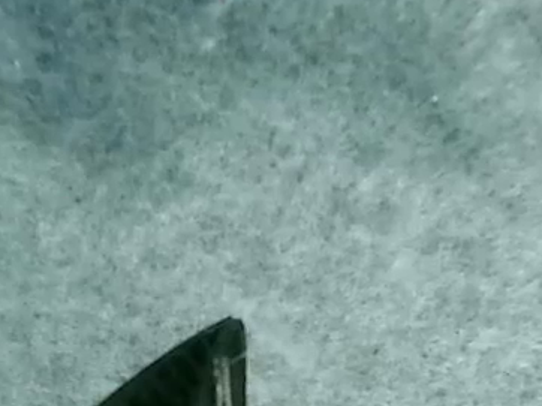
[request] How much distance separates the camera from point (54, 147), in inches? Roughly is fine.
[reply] 6 inches
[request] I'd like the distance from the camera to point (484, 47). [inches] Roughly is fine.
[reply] 5 inches
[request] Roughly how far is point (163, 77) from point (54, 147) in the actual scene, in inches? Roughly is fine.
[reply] 1 inch
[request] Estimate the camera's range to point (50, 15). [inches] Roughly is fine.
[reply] 5 inches
